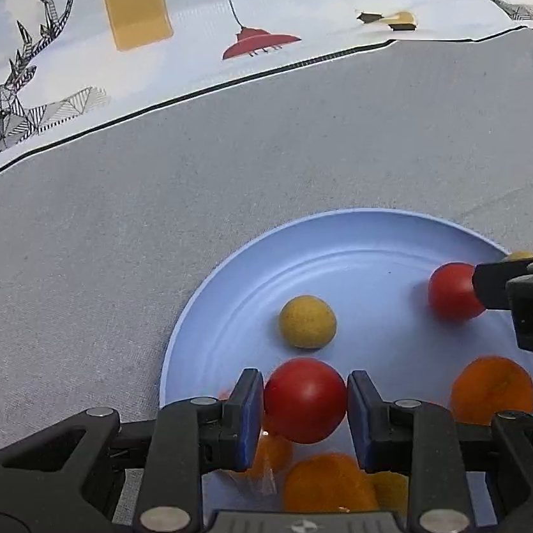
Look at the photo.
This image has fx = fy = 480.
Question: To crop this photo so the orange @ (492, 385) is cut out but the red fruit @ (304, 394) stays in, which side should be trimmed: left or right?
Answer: right

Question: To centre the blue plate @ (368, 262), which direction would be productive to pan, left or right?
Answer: right

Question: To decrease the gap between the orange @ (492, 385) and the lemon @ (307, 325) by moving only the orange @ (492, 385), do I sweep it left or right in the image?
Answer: left

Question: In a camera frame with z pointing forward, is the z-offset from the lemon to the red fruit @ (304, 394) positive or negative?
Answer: negative

